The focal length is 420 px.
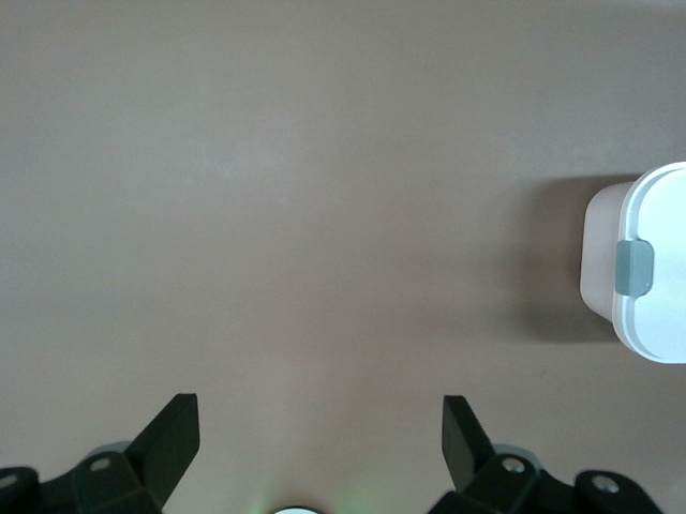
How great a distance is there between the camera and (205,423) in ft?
2.276

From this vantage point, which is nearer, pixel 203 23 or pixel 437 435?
pixel 203 23

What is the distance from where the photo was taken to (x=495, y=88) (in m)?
0.600

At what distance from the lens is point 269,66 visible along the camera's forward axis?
23.84 inches

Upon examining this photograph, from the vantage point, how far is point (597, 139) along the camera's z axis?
1.990ft

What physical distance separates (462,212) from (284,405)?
0.421 meters

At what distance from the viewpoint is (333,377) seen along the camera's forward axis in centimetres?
67.5

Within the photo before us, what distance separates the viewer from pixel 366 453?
69.3cm

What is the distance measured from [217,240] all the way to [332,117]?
0.258 m

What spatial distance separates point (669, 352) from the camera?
0.498 m

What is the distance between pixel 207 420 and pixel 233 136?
0.464 m

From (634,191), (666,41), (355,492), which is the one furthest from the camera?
(355,492)

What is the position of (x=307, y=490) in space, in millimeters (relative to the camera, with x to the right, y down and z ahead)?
(-67, 393, 707)

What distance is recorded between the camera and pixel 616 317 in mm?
498

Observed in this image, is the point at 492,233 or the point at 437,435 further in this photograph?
the point at 437,435

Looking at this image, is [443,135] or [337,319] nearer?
[443,135]

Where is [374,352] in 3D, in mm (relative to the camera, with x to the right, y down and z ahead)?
(45, 146, 666)

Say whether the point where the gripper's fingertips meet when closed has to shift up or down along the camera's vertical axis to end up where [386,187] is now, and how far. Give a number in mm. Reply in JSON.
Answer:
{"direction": "up", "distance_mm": 173}

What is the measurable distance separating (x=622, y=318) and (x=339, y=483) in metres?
0.507

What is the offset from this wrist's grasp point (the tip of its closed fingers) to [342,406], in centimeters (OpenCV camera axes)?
(0.4, 17.6, 51.7)

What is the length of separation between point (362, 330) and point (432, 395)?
158 millimetres

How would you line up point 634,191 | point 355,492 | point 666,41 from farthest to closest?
point 355,492 > point 666,41 > point 634,191

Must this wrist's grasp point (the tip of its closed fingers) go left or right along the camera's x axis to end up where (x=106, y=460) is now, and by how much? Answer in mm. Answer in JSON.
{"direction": "left", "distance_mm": 52}

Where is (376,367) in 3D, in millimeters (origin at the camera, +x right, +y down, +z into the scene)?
(49, 171, 670)

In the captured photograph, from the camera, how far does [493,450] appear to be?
0.392 ft

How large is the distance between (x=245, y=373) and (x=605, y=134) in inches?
26.06

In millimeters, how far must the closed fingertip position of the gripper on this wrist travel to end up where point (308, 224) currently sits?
492
